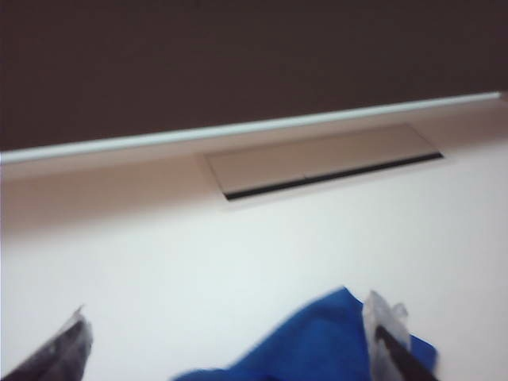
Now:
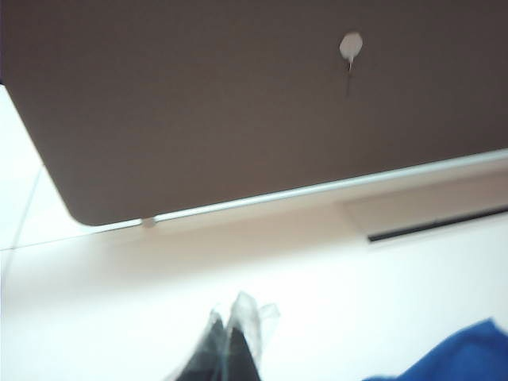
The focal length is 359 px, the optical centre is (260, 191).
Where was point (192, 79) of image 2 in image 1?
out of view
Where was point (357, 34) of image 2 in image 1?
out of view
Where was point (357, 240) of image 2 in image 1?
[214, 197]
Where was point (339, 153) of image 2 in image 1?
[197, 92]
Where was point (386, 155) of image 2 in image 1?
[257, 100]
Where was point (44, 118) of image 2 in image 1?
out of view
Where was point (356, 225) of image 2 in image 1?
[215, 181]
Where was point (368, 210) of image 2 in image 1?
[233, 164]
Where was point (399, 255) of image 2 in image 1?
[259, 216]
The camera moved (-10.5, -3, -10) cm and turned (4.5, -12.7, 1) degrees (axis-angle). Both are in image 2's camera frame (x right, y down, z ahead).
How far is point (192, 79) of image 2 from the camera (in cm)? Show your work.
Same point in image 1: out of view, so can't triangulate
Depth by eye ≈ 44.5 cm
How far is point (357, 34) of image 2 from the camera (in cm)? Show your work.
Same point in image 1: out of view, so can't triangulate
Depth by eye ≈ 46.2 cm
